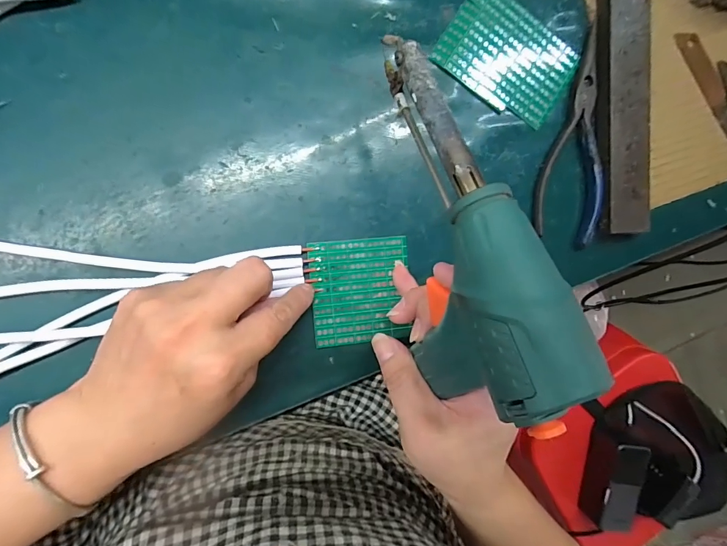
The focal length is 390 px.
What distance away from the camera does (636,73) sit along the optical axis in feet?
0.88

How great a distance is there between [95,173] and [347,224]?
160 mm

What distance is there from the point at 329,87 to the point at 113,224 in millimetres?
165

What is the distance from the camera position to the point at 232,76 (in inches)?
9.83

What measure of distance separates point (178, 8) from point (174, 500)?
0.35 metres

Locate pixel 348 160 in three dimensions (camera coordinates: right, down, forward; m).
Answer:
(-0.010, -0.076, 0.259)

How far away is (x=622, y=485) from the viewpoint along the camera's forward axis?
1.830ft

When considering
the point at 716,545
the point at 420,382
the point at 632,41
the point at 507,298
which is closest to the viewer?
the point at 507,298

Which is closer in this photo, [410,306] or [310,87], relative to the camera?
[410,306]

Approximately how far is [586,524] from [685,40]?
2.094ft

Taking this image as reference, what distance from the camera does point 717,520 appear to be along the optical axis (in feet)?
3.93

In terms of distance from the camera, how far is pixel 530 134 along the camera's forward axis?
0.28 meters

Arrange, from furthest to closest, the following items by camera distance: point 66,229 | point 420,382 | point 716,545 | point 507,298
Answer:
point 716,545
point 66,229
point 420,382
point 507,298

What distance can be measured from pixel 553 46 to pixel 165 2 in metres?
0.27

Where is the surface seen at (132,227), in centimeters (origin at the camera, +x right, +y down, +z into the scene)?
(-14.6, -2.9, 24.2)

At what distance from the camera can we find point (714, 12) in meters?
0.29

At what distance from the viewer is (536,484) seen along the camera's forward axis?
623 mm

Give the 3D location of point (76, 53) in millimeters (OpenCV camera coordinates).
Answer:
(-176, -135, 235)

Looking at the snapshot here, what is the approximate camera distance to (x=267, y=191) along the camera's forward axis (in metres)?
0.25

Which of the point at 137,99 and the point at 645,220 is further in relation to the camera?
the point at 645,220

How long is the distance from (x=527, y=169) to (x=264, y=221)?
19.1 centimetres

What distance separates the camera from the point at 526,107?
0.28m
